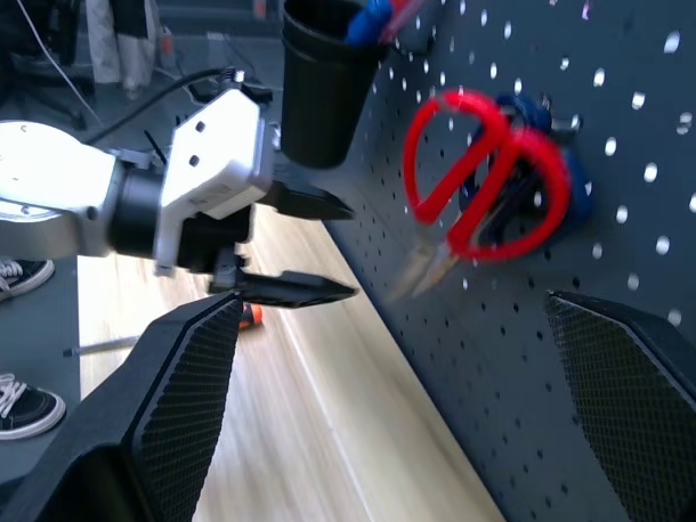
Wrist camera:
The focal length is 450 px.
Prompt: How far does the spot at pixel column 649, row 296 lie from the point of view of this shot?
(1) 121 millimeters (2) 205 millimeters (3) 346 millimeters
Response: 2

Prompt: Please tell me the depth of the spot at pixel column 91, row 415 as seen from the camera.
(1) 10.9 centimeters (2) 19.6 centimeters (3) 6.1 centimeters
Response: 3

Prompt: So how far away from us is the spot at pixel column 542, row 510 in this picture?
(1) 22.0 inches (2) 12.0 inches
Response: 2

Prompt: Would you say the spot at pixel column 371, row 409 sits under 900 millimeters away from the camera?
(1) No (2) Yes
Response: 2

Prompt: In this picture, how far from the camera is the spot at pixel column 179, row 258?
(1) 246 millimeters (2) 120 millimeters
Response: 1

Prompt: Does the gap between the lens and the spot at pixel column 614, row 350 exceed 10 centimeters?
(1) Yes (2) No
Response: 2

